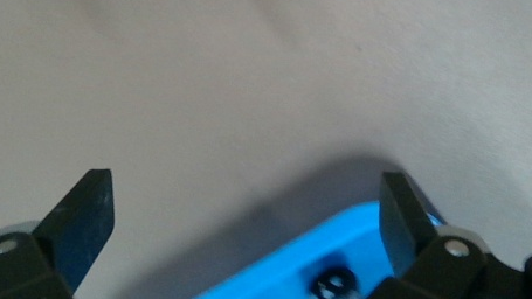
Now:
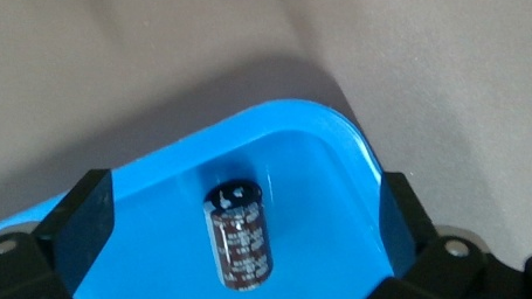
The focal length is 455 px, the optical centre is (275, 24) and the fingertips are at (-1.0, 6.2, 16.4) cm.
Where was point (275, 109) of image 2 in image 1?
[359, 211]
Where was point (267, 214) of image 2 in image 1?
[362, 295]
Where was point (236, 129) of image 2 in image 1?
[329, 232]
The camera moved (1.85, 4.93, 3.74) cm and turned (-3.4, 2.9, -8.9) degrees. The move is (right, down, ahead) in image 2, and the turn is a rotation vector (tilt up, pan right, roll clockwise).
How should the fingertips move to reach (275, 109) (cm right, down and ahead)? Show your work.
Match in image 1: (359, 211)
Lens distortion: small
Corrected for the turn = (359, 211) rotated by (3.4, -2.9, 8.9) degrees = (307, 188)
Shift in y = 188 − 109 = 79 px
Pixels from centre = 188 − 24 = 164 px
Depth = (focal length × move down − pixels from centre × move ahead) ÷ shift = (455 × 4.93 − 164 × 3.74) ÷ 79 = (2243.15 − 613.36) ÷ 79 = 1629.79 ÷ 79 = 20.6 cm
Right of the camera = (x − centre x) × depth ÷ focal length = (275 − 275) × 20.6 ÷ 455 = 0.0 cm
Down from the camera = (y − centre y) × depth ÷ focal length = (109 − 24) × 20.6 ÷ 455 = 3.8 cm
Offset = (right, down, depth) − fingertips = (0.0, 3.8, 20.6) − (-1.0, 6.2, 16.4) = (1.0, -2.4, 4.2) cm
Between the fingers? no
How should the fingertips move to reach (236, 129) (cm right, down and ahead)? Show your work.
Match in image 1: (329, 232)
Lens distortion: small
Corrected for the turn = (329, 232) rotated by (3.4, -2.9, 8.9) degrees = (275, 204)
Shift in y = 204 − 129 = 75 px
Pixels from centre = 204 − 24 = 180 px
Depth = (focal length × move down − pixels from centre × move ahead) ÷ shift = (455 × 4.93 − 180 × 3.74) ÷ 75 = (2243.15 − 673.2) ÷ 75 = 1569.95 ÷ 75 = 20.9 cm
Right of the camera = (x − centre x) × depth ÷ focal length = (236 − 275) × 20.9 ÷ 455 = -1.8 cm
Down from the camera = (y − centre y) × depth ÷ focal length = (129 − 24) × 20.9 ÷ 455 = 4.8 cm
Offset = (right, down, depth) − fingertips = (-1.8, 4.8, 20.9) − (-1.0, 6.2, 16.4) = (-0.8, -1.4, 4.5) cm
Between the fingers? no
